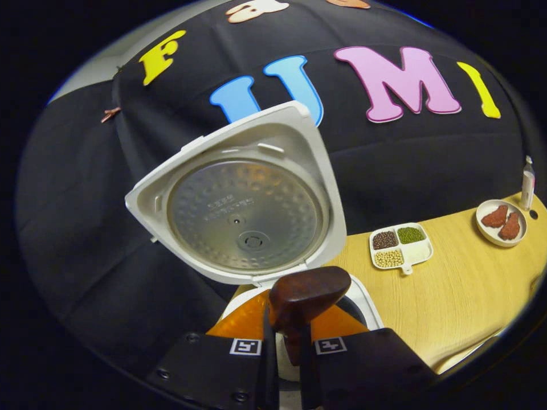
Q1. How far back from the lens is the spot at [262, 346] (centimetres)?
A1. 6.0

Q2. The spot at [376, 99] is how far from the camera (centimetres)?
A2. 36.2

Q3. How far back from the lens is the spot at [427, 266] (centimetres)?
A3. 28.0

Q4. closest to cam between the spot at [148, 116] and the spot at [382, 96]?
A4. spot at [382, 96]

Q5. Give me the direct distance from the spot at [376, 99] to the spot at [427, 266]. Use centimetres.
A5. 50.2

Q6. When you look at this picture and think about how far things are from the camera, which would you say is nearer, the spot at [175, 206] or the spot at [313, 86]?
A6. spot at [175, 206]

